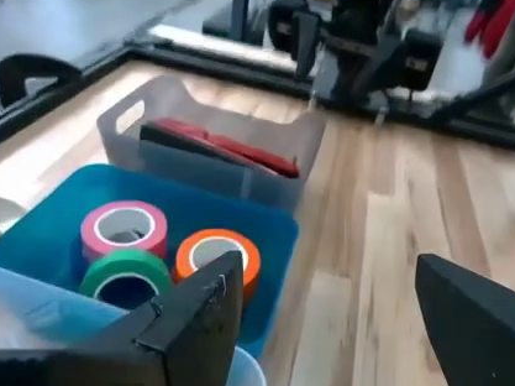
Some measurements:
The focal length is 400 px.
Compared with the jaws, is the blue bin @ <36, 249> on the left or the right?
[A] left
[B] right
A
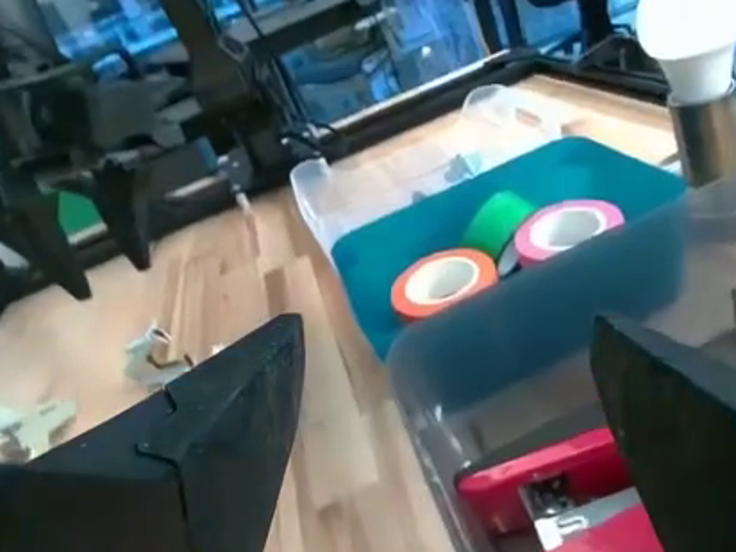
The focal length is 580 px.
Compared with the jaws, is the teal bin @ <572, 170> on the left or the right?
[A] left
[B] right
B
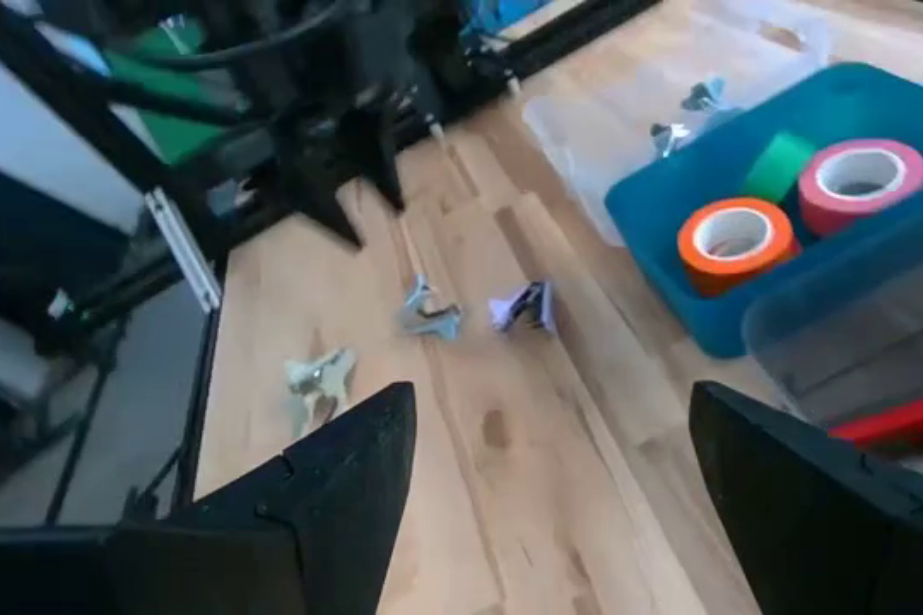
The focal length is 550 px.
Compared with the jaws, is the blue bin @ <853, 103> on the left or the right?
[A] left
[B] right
B
